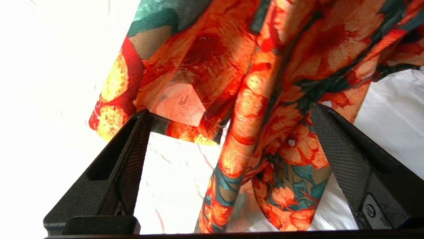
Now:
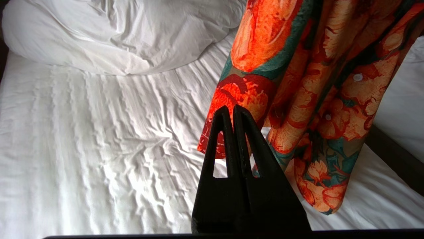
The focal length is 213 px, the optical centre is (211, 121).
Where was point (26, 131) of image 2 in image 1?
out of view
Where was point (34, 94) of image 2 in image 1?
out of view
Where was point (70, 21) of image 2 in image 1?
out of view
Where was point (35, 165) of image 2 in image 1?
out of view
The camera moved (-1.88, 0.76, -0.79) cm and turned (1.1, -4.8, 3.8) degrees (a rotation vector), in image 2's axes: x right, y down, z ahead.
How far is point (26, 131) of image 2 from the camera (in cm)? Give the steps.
Same point in image 1: out of view, so can't triangulate
Depth ≈ 74.0 cm
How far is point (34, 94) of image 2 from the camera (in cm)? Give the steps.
Same point in image 1: out of view, so can't triangulate
Depth ≈ 85.6 cm
